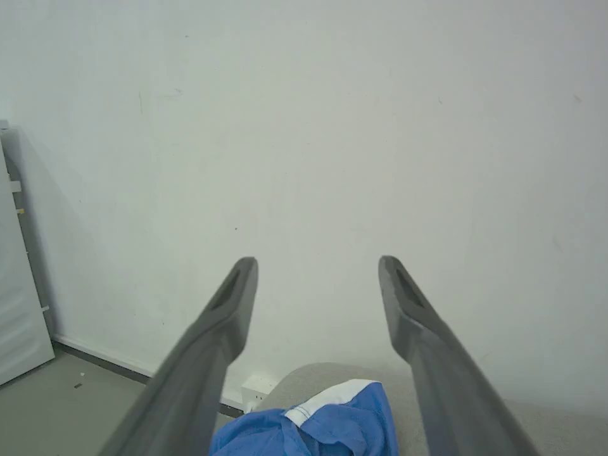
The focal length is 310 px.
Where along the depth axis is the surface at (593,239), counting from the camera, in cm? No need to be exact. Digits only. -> 43
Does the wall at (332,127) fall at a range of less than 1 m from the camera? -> yes
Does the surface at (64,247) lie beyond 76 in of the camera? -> no
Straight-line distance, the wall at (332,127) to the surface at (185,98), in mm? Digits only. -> 379
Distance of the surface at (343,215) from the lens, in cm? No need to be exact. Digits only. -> 62
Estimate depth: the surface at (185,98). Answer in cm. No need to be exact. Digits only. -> 74
